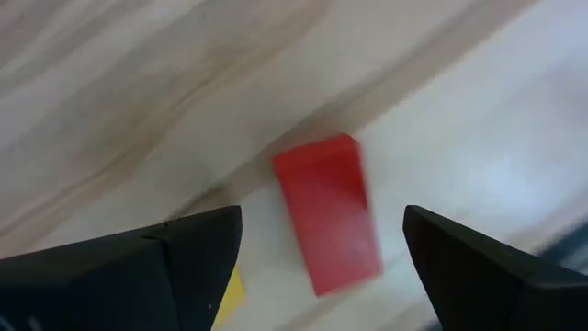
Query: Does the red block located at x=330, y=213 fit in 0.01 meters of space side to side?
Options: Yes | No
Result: No
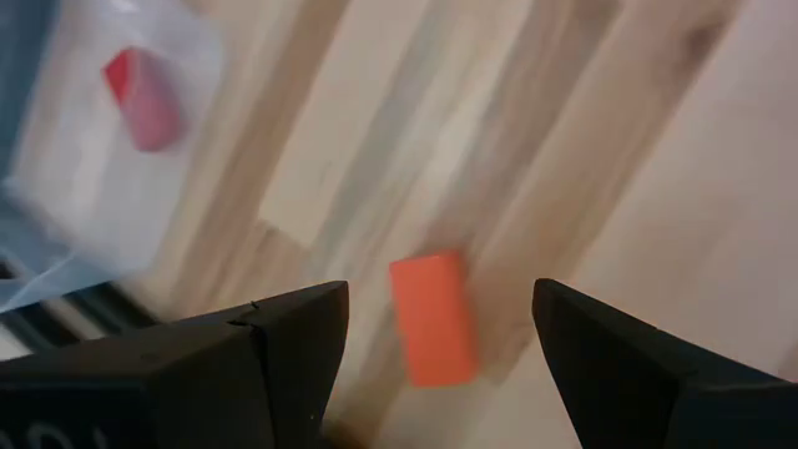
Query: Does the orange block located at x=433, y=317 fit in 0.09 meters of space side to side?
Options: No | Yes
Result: Yes
